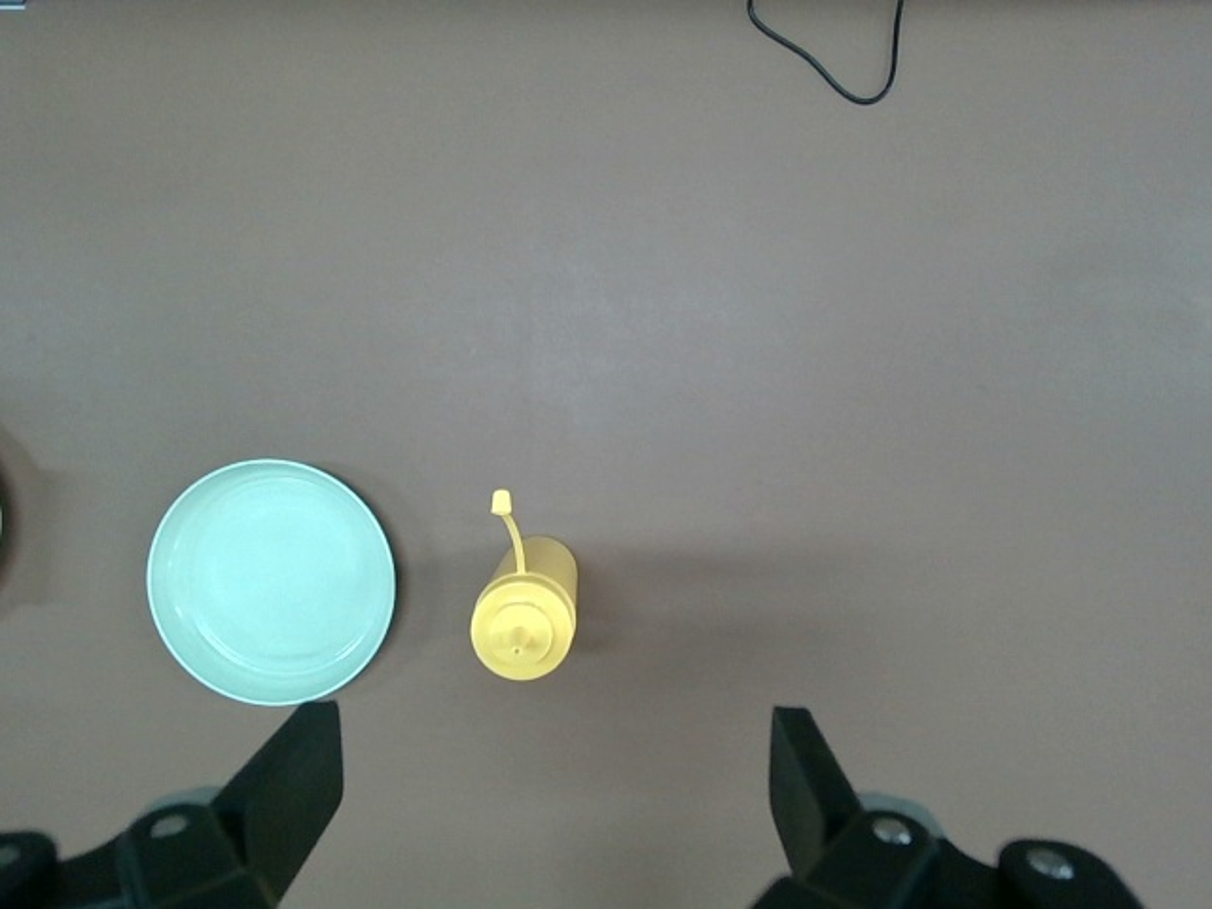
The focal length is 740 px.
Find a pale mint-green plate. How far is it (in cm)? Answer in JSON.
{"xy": [271, 569], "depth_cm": 59.5}
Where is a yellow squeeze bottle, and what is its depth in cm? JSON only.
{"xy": [523, 620], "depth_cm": 43.1}
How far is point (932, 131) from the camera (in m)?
0.585
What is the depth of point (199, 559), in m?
0.591
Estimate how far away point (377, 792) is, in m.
0.614
